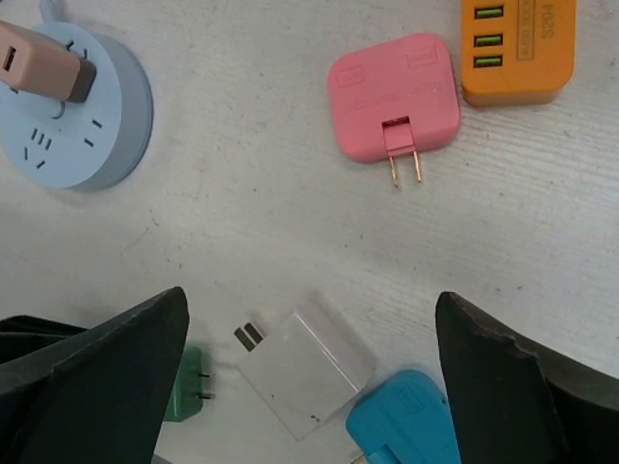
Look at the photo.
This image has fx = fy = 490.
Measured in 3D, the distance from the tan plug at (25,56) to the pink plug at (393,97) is 0.19m.
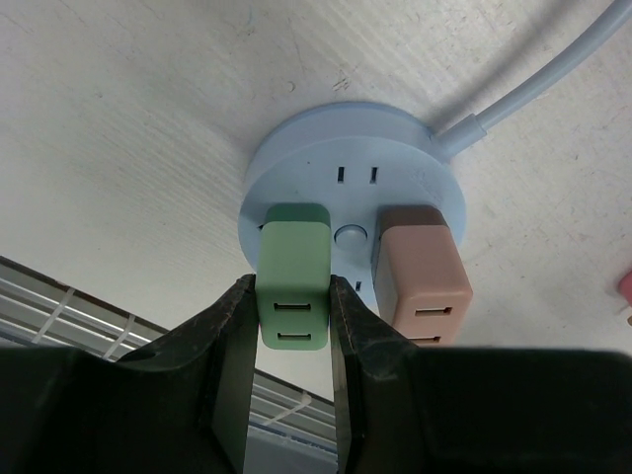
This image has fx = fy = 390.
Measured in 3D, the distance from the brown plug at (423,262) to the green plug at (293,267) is 0.05m.
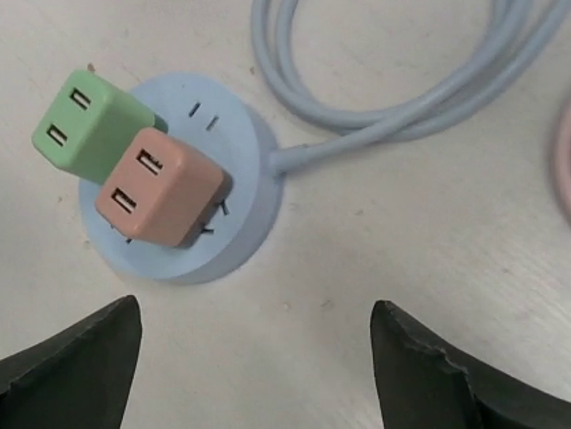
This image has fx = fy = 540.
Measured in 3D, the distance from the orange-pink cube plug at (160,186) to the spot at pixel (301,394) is 0.12m.
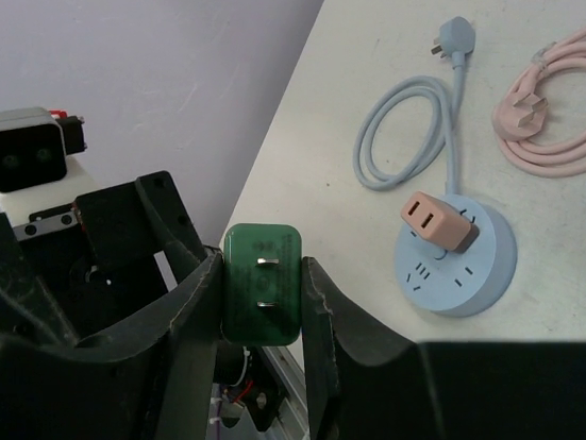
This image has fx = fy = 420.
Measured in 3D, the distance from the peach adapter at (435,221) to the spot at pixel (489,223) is 0.05m.
